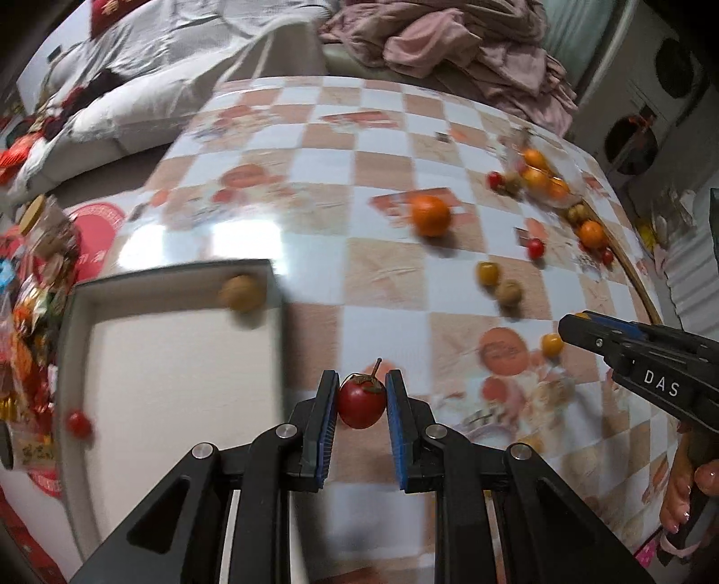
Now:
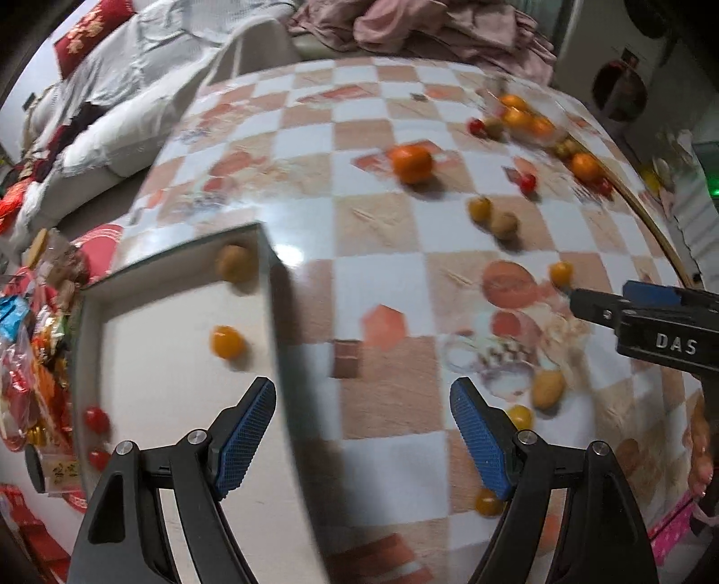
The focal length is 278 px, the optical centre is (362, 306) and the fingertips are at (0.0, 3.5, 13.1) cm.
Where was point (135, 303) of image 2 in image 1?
[129, 311]
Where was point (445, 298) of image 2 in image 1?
[443, 360]
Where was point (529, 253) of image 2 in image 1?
[526, 321]
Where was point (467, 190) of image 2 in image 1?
[478, 250]
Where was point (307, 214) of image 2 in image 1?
[318, 250]
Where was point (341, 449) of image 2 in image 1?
[329, 490]
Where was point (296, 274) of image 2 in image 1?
[301, 316]
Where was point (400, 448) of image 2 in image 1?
[383, 493]
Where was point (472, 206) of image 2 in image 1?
[481, 269]
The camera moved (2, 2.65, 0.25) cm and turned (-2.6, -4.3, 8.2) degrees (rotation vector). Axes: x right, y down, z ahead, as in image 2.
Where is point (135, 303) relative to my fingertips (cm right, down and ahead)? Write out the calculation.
Same point in image 1: (129, 311)
Lens distortion: too large to triangulate
Estimated depth: about 19.1 cm
Right of the camera: about -20.8 cm
Down from the camera: about -0.3 cm
Offset = (right, down, depth) - fingertips = (-20.8, -0.3, 19.1) - (0.0, 3.5, 13.1) = (-20.8, -3.8, 6.0) cm
Is that point where the fingertips would close? no
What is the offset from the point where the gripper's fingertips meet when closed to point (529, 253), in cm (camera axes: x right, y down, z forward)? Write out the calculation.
Same point in image 1: (526, 321)
Lens distortion: too large to triangulate
Estimated depth: about 20.1 cm
Right of the camera: about 14.1 cm
Down from the camera: about -4.5 cm
Offset = (right, down, depth) - fingertips = (14.1, -4.5, 20.1) - (0.0, 3.5, 13.1) = (14.1, -8.0, 7.0) cm
Is that point where the fingertips would close? no
